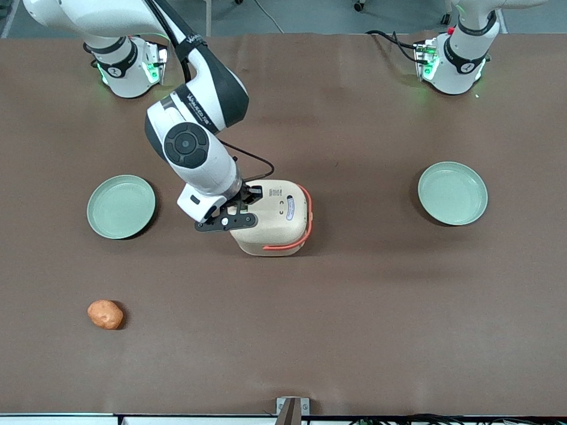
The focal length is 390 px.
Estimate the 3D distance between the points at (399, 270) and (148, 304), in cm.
68.5
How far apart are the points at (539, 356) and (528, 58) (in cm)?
95.7
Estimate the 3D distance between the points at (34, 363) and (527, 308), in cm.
128.3
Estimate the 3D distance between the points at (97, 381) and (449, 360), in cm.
88.7
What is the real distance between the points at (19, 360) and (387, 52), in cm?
142.3
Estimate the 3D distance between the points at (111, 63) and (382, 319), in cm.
105.9
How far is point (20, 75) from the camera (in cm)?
133.8
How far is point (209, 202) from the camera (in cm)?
70.8
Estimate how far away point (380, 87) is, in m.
1.290
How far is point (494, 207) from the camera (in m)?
1.136
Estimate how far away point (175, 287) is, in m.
1.077
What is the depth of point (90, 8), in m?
0.588
